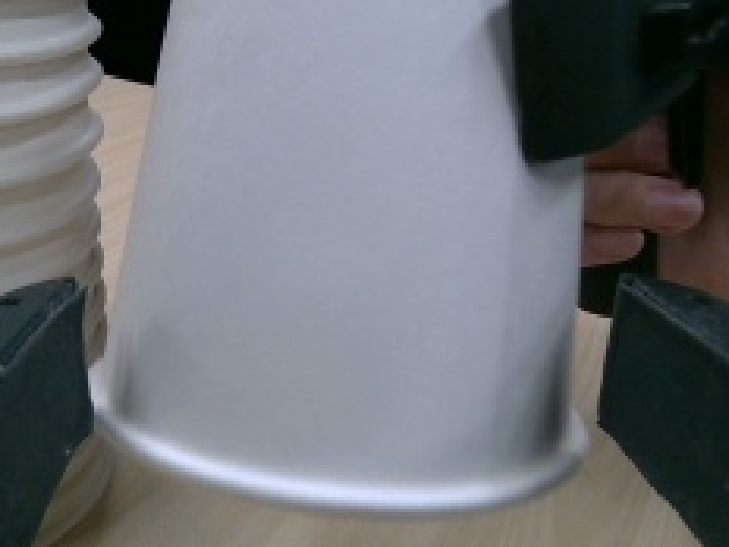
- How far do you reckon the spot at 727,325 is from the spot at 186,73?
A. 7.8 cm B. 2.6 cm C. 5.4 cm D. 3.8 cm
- A. 7.8 cm
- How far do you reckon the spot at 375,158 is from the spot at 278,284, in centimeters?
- 2.1 cm
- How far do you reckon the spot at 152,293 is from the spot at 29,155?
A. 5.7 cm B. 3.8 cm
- A. 5.7 cm
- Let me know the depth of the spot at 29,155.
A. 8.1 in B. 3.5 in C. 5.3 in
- C. 5.3 in
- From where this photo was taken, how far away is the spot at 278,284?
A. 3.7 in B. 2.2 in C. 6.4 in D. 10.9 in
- A. 3.7 in
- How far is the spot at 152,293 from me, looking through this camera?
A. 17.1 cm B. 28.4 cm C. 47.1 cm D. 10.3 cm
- D. 10.3 cm
